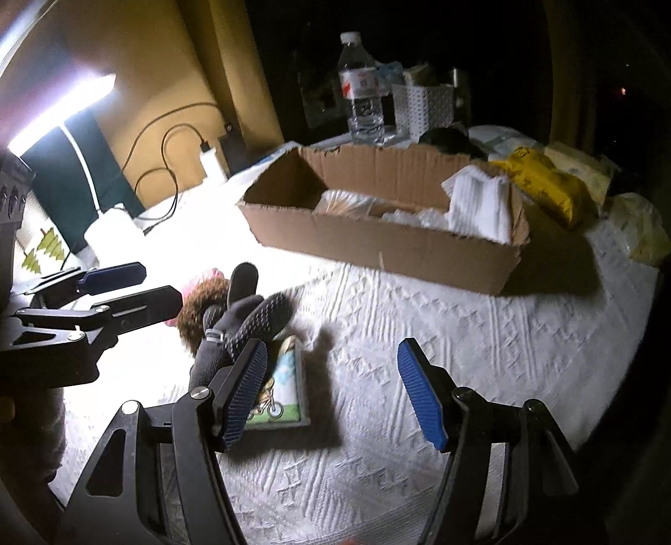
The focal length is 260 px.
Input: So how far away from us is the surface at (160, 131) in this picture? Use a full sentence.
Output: The depth of the surface at (160, 131) is 308 mm.
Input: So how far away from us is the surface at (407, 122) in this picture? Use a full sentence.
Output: The depth of the surface at (407, 122) is 423 mm.
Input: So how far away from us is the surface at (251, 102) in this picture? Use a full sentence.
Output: The depth of the surface at (251, 102) is 346 mm.
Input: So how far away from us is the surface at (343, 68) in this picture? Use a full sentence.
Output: The depth of the surface at (343, 68) is 314 mm.
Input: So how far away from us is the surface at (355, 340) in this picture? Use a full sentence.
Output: The depth of the surface at (355, 340) is 193 mm.
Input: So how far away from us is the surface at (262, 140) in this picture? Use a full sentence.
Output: The depth of the surface at (262, 140) is 417 mm.
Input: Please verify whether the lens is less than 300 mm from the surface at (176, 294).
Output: yes
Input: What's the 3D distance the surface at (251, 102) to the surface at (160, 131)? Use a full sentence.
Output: Between the surface at (251, 102) and the surface at (160, 131), the distance is 162 mm.
